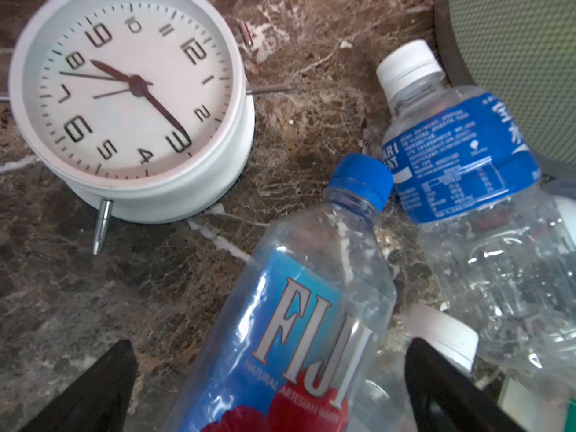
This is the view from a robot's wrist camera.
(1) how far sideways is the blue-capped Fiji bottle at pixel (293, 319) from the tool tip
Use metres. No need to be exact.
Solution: right: 0.01 metres
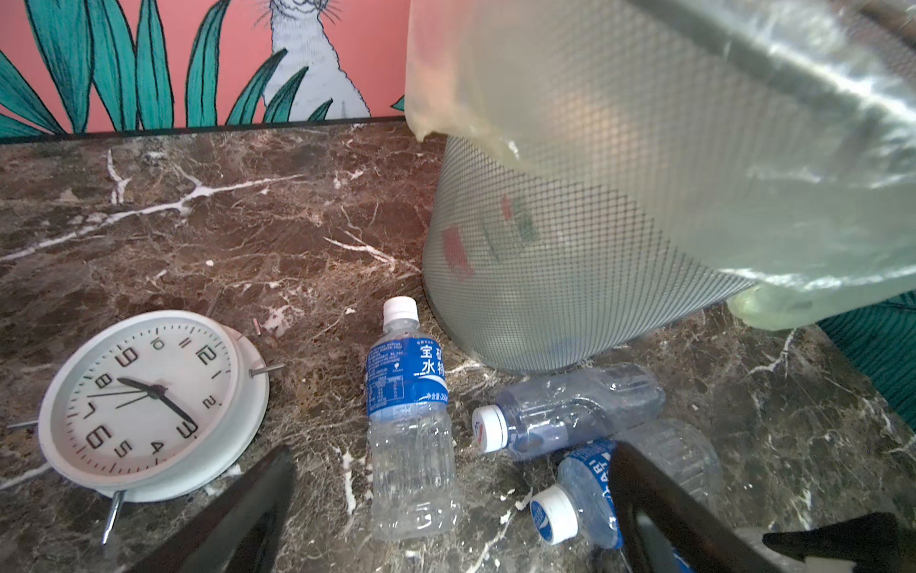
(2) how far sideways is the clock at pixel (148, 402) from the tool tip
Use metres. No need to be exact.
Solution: left: 0.19 metres
